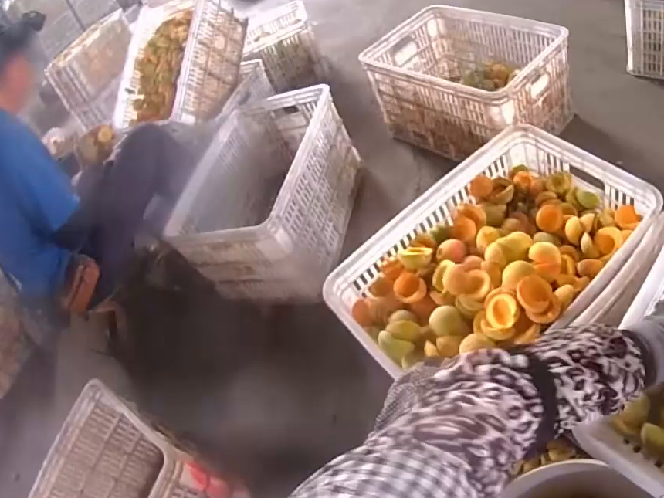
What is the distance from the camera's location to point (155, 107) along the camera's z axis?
152.0 centimetres

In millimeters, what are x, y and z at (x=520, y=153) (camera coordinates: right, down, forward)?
(376, -192, 888)

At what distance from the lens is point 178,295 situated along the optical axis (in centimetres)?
133.0

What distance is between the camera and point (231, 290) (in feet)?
4.10

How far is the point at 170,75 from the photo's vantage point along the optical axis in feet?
4.88

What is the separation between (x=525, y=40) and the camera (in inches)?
45.15

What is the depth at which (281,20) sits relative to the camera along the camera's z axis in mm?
1898

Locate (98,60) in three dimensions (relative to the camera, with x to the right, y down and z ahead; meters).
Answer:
(-1.280, -0.906, 2.122)

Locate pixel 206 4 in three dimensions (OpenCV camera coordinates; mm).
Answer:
(-462, -780, 1393)

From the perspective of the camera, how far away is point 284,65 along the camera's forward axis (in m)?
1.72

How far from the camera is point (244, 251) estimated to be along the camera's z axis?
1.08 m

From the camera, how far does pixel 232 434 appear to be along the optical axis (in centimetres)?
145.3
